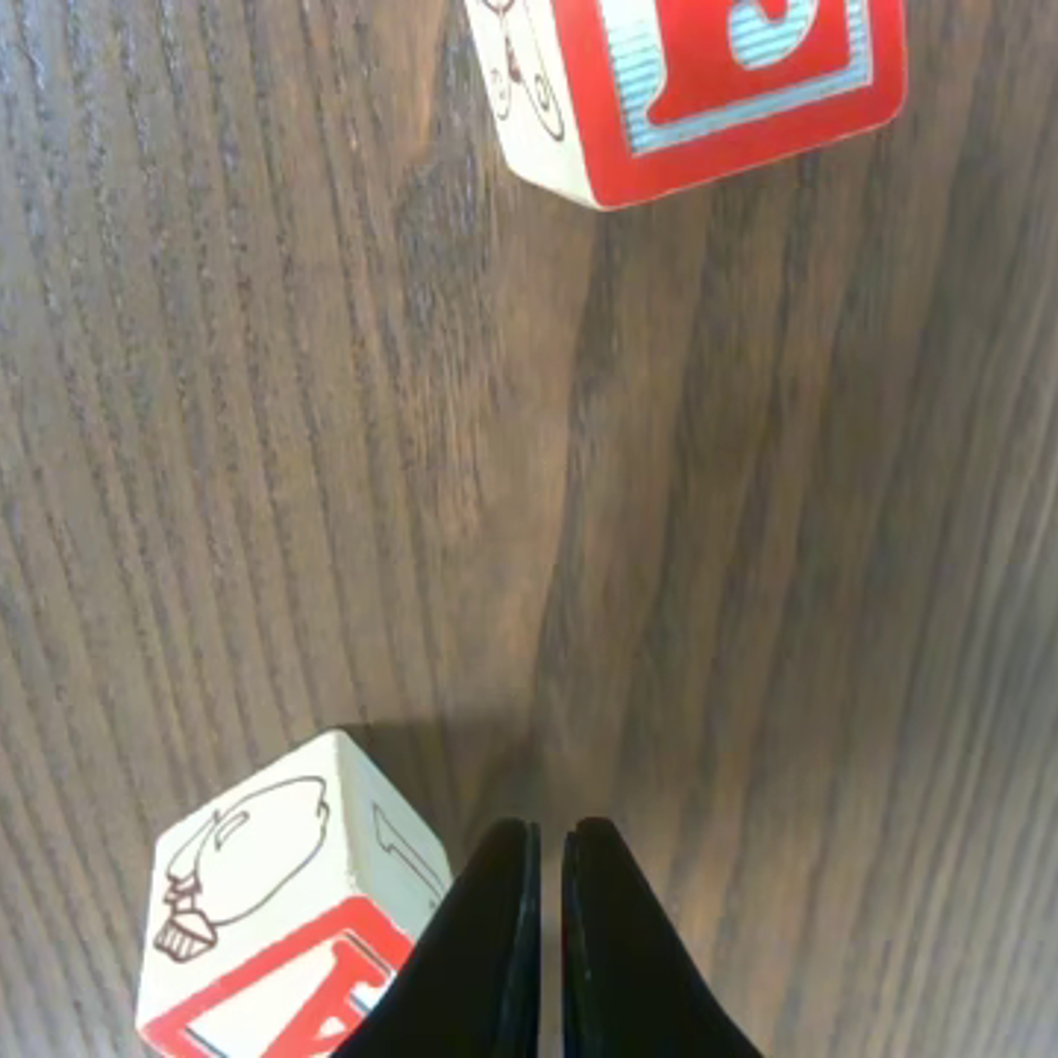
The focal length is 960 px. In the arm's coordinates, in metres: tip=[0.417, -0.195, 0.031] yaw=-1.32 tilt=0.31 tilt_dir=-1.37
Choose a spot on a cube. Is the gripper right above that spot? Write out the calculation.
Cube: pixel (298, 871)
Spot straight below the gripper: (450, 653)
Gap right in the picture ≈ -0.024 m
Gap up in the picture ≈ -0.012 m
Picture right, in the arm's axes = (cos(yaw), sin(yaw)) = (cos(-1.32), sin(-1.32)) = (0.248, -0.969)
Picture up, in the arm's axes = (-sin(yaw), cos(yaw)) = (0.969, 0.248)
Move = gap right · picture right + gap up · picture up = -0.024 · (0.248, -0.969) + (-0.012) · (0.969, 0.248) = (-0.018, 0.020) m
Goal = tip + move = (0.417, -0.195) + (-0.018, 0.020) = (0.399, -0.175) m
Length of the move = √((-0.018)² + 0.020²) = 0.027 m
Lined up (within 0.02 m)? 0.027 ≥ 0.02, so no
